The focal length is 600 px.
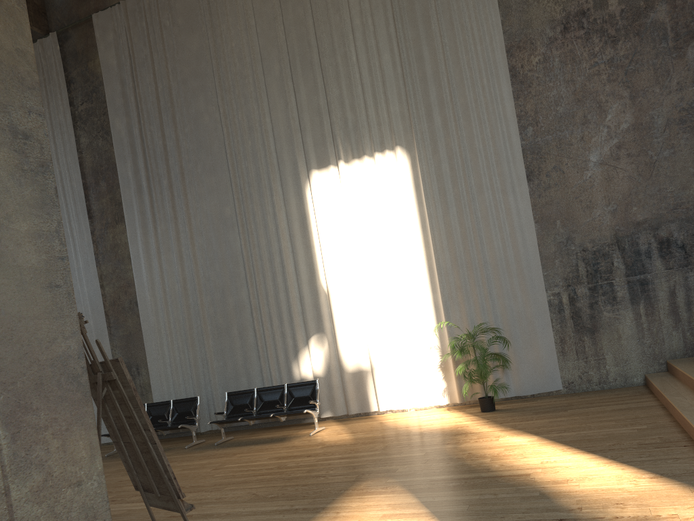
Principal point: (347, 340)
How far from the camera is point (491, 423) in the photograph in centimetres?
791

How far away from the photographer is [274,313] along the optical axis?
11.0m

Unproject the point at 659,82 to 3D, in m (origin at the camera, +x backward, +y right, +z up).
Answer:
(-8.66, 4.55, 3.76)

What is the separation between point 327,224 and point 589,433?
5.90 meters

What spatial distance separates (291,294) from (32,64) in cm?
757

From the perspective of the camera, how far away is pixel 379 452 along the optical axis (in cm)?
720

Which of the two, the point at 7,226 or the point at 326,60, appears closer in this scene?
the point at 7,226

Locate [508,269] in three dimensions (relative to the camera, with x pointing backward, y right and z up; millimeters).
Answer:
(-9430, 2559, 1130)

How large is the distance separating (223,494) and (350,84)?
23.7ft

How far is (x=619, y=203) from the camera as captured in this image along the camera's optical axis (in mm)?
8956

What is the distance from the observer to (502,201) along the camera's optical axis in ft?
30.9

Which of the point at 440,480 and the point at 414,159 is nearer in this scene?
the point at 440,480

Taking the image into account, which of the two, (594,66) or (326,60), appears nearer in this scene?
(594,66)

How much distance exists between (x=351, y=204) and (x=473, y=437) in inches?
193

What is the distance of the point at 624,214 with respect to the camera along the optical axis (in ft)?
29.3

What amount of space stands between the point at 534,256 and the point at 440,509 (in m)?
5.79

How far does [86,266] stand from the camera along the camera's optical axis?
12.5m

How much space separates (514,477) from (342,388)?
568cm

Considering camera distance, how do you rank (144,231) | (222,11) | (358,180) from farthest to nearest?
(144,231) > (222,11) > (358,180)

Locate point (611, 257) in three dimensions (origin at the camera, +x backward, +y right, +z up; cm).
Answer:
(-904, 402, 127)

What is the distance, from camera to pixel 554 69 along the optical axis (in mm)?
9155

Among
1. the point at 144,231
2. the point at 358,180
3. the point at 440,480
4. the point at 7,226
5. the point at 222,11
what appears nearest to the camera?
the point at 7,226

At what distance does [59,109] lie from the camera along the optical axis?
1247 centimetres
